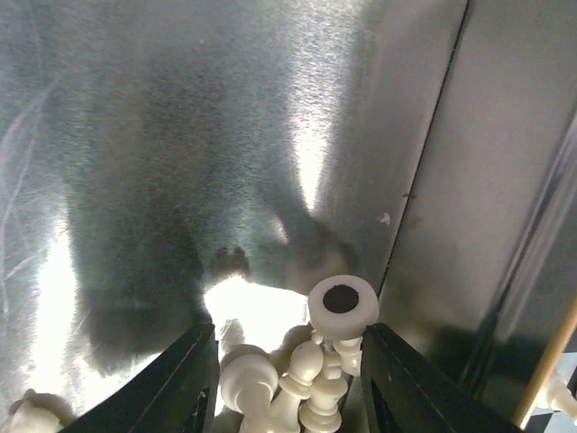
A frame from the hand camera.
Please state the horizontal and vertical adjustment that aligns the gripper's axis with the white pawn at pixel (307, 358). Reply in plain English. Lining the jaws up with the white pawn at pixel (307, 358) requires a translation of 0.5 cm right and 0.9 cm down.
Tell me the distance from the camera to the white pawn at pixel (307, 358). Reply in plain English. The camera sees the white pawn at pixel (307, 358) at a depth of 10.3 cm.
